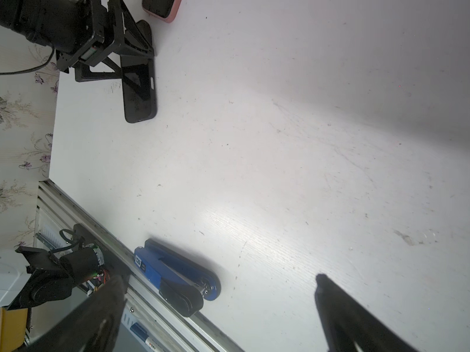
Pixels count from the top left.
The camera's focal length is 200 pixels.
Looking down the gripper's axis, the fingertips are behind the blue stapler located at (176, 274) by 14 centimetres.
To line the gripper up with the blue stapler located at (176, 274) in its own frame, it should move 6 centimetres left and 17 centimetres down.
